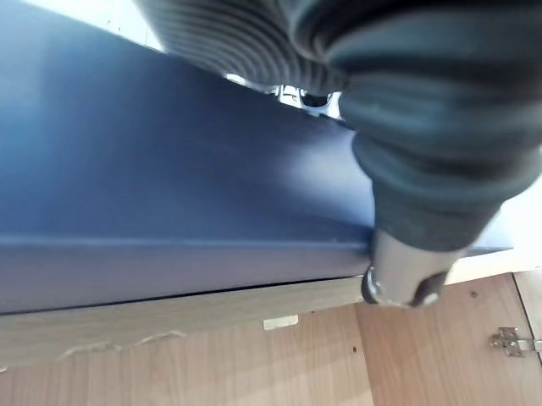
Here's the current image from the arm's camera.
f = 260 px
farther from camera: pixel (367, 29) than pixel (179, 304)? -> No
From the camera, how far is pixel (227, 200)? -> Roughly 6.6 centimetres
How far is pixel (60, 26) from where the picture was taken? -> Roughly 6.2 centimetres
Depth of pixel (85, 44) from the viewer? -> Roughly 6.4 centimetres
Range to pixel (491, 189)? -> Roughly 5.5 centimetres
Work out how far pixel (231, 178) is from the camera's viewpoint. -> Roughly 7.0 centimetres
